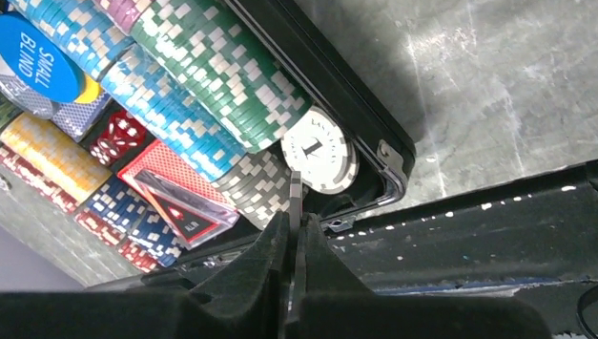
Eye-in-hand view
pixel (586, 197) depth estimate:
18 centimeters.
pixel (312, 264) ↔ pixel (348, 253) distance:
20 centimeters.
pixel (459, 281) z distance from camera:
25 centimeters.
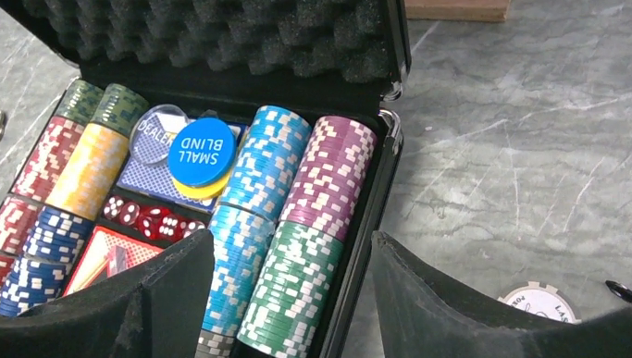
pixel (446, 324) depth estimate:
7 centimeters.
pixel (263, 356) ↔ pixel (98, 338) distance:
17 centimeters.
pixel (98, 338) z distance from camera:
7 centimeters.
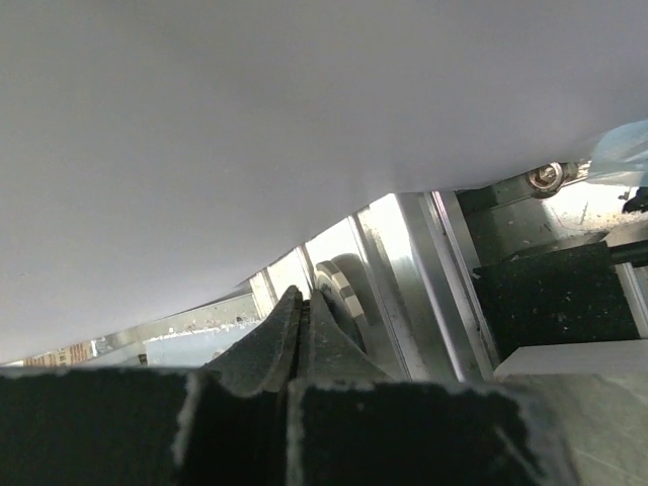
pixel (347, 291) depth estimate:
14 centimeters.
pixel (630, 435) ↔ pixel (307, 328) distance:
7 centimeters.
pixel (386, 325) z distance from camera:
13 centimeters.
